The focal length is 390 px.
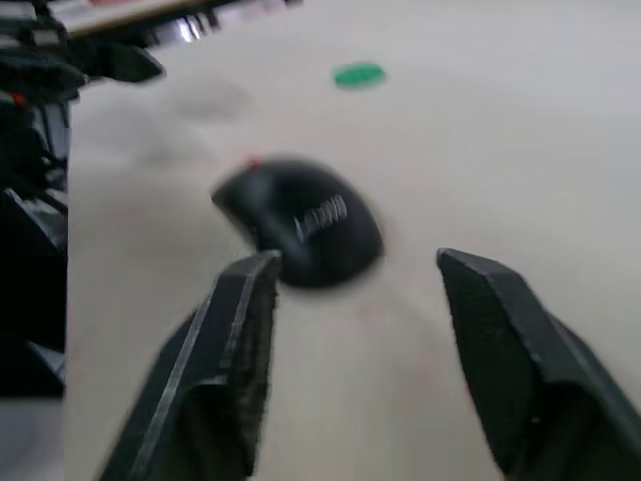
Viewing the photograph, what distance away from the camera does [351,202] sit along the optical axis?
195mm

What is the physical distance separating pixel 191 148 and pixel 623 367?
30.5 cm

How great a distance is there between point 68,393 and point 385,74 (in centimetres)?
33.2

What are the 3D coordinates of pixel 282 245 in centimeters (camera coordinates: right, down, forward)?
(-1.8, 0.3, 18.0)

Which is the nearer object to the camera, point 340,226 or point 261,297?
point 261,297

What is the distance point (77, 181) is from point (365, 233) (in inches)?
10.30

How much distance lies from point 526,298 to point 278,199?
13.5 cm

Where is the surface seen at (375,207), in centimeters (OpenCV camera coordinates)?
(2.9, -1.7, 21.6)

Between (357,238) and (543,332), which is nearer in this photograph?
(543,332)

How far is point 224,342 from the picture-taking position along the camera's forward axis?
0.202 feet

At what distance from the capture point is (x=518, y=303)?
68 mm

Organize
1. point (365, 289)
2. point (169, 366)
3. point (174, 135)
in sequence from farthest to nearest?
point (174, 135)
point (365, 289)
point (169, 366)

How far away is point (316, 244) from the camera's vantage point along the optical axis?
17.8 centimetres

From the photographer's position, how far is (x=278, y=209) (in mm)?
186

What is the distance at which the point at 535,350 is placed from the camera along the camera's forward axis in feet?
0.196

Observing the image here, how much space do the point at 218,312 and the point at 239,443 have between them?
21mm

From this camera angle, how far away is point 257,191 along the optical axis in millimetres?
194

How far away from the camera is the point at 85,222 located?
0.874 ft

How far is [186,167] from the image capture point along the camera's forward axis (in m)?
0.297

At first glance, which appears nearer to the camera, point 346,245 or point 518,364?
point 518,364

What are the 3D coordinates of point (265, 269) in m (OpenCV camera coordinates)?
(-0.012, 0.006, 0.082)

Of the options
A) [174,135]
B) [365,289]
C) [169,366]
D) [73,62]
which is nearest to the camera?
[169,366]
